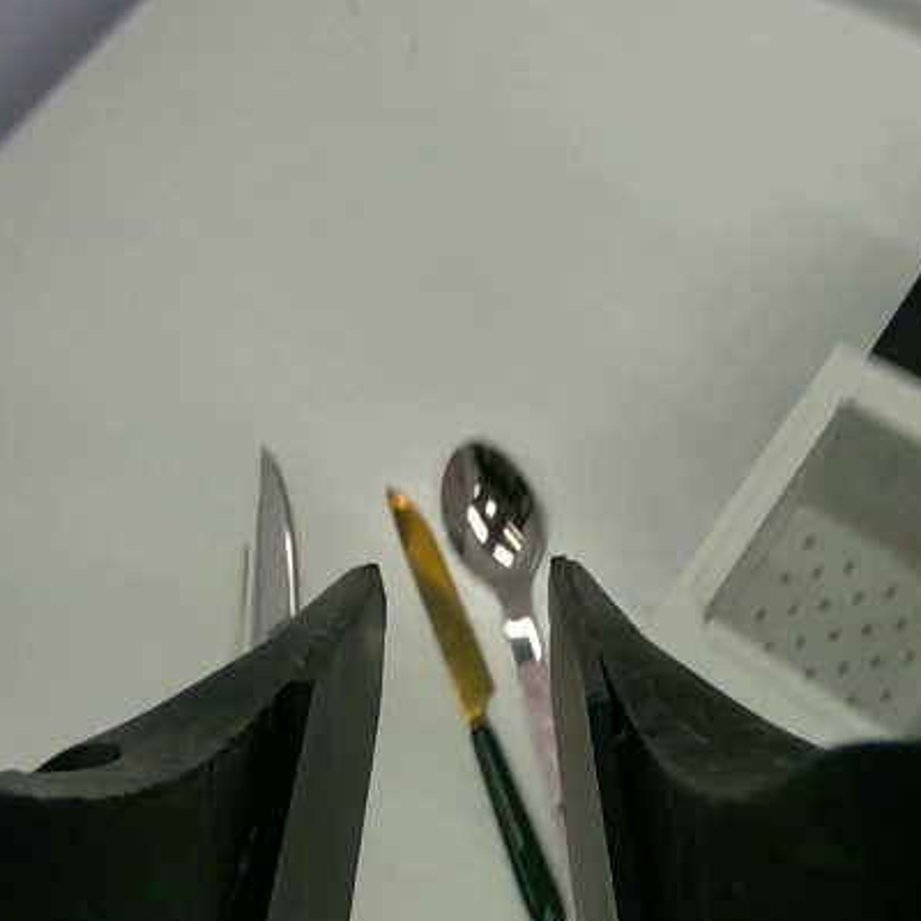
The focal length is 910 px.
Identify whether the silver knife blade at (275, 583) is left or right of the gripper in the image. left
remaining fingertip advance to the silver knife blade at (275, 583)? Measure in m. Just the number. 0.148
